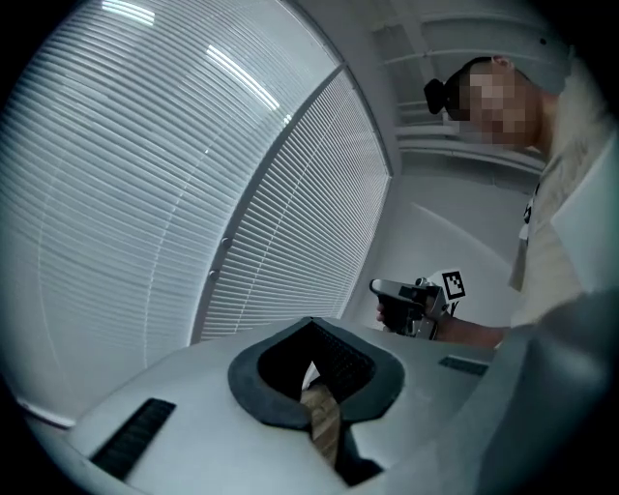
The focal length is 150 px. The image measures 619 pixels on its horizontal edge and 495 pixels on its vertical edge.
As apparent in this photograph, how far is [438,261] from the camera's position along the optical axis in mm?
1109

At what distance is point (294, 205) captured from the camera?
0.583 meters

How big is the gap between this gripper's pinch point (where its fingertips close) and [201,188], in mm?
435

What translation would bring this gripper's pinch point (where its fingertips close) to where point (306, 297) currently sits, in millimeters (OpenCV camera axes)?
(-28, 229, 676)

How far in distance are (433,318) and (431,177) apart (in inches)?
74.00

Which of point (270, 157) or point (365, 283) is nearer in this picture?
point (270, 157)

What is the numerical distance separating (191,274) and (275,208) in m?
0.356

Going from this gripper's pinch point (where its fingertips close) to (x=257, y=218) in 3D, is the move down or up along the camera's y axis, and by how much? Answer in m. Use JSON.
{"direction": "up", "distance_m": 0.153}

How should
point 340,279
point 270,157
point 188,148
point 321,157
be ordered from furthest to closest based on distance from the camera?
point 340,279
point 321,157
point 270,157
point 188,148

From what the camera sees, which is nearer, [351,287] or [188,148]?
[188,148]

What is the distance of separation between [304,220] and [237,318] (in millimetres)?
495

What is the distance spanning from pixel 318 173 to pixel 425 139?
159.7cm

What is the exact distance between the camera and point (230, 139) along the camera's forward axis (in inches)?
13.42

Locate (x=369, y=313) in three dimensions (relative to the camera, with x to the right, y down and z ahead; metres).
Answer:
(0.572, 0.639, 1.260)

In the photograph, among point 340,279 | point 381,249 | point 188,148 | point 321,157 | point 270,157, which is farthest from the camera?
point 381,249

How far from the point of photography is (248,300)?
0.529 meters

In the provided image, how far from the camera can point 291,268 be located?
0.659 metres

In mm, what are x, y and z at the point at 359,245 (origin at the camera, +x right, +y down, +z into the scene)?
(383, -13, 1096)

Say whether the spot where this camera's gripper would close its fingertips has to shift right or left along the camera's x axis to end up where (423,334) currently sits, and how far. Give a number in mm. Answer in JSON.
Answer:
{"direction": "right", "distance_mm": 206}

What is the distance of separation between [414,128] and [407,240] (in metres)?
1.229

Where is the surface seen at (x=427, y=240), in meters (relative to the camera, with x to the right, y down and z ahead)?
(1.160, -0.064, 1.205)

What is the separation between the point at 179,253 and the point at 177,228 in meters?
0.071

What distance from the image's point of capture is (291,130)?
0.453 meters

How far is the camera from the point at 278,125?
42.1 cm

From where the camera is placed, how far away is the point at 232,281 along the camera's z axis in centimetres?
46.7

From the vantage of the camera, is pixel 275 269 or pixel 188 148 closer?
pixel 188 148

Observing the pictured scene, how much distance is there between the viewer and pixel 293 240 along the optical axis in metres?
0.627
